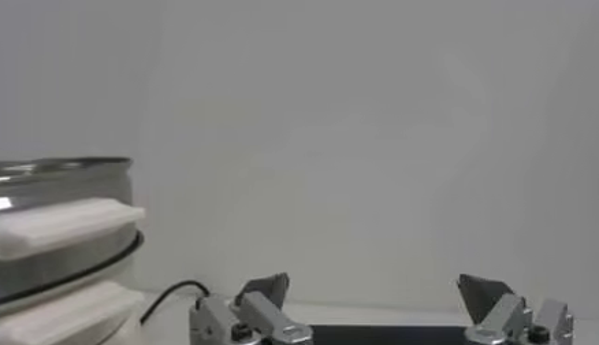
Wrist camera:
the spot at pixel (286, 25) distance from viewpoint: 23.0 inches.
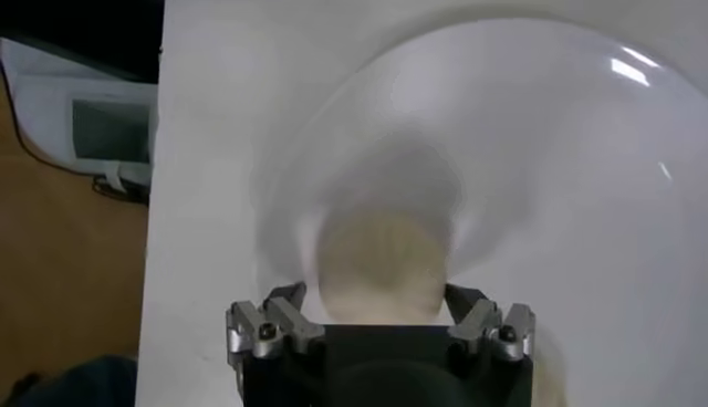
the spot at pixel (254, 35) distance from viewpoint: 9.7 inches.
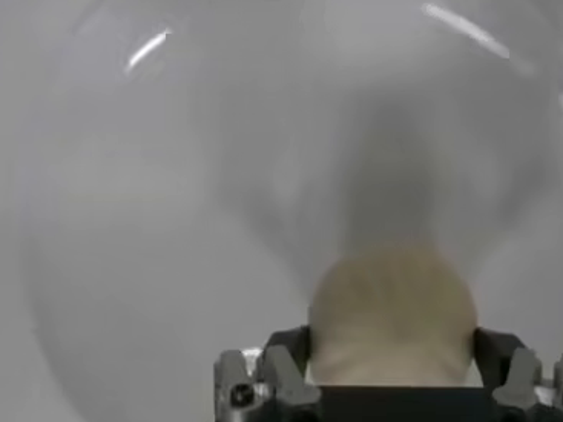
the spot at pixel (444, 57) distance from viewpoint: 10.8 inches.
